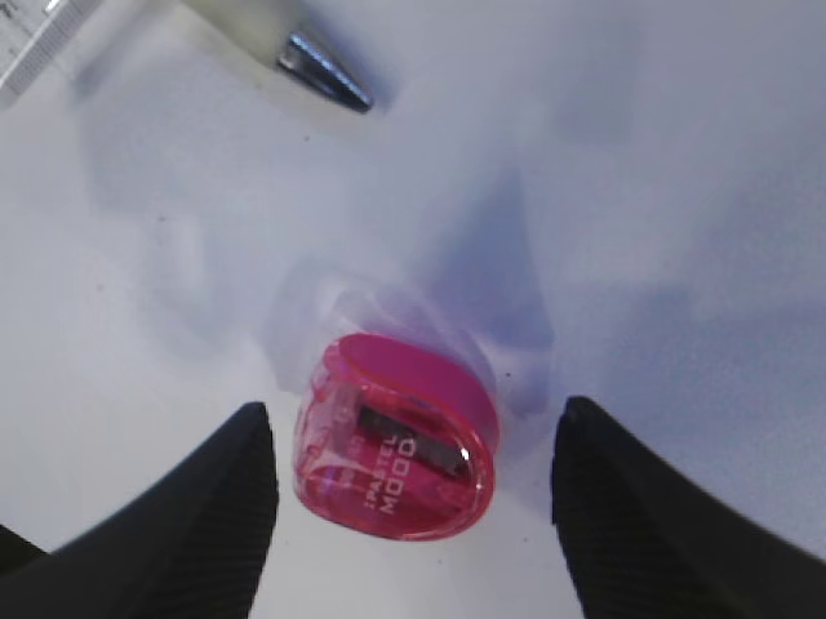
Question: where's the pink pencil sharpener from the tool tip, lateral vertical and depth
Measure in centimeters.
Answer: Left by 0.3 centimetres / down by 0.6 centimetres / back by 0.4 centimetres.

